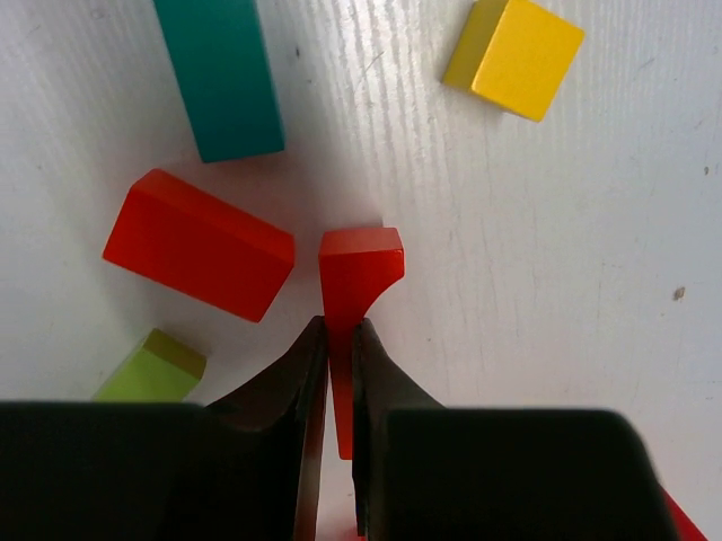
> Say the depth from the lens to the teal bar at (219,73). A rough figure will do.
12 cm
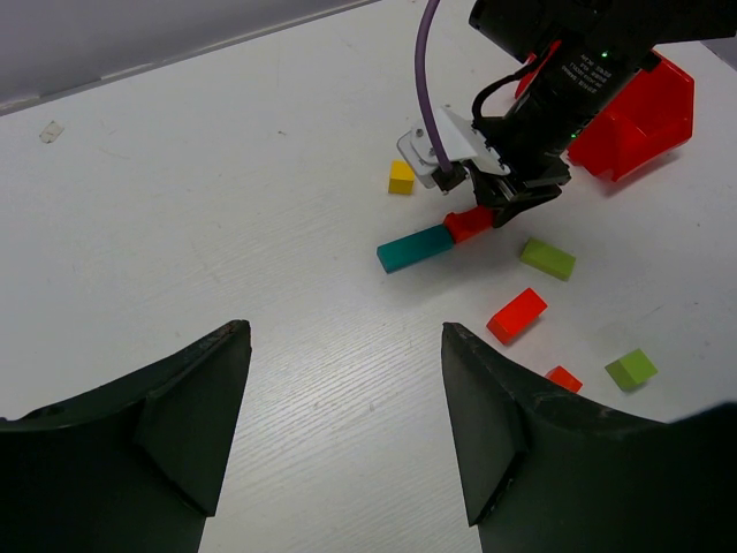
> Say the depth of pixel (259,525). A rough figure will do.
35 cm
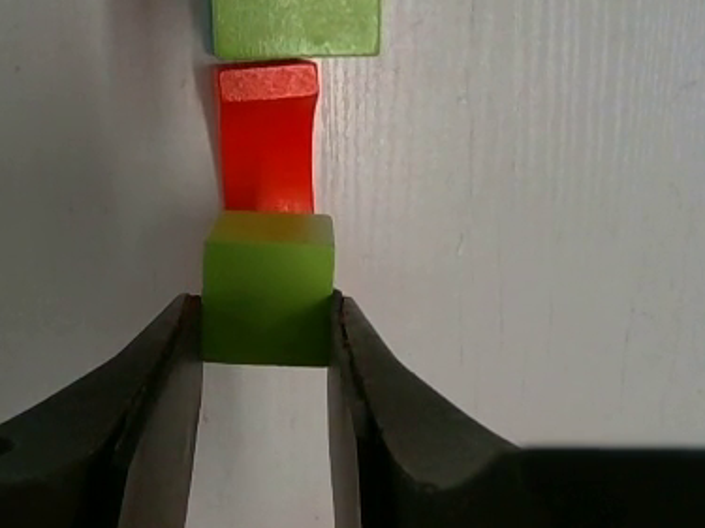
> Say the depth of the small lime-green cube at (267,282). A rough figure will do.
14 cm
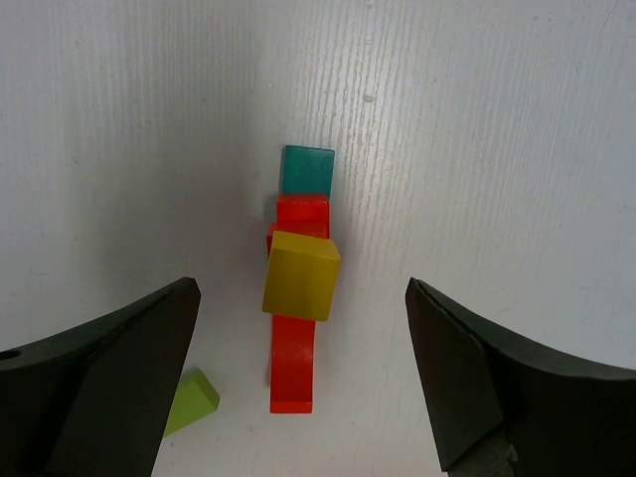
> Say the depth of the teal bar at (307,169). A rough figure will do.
20 cm
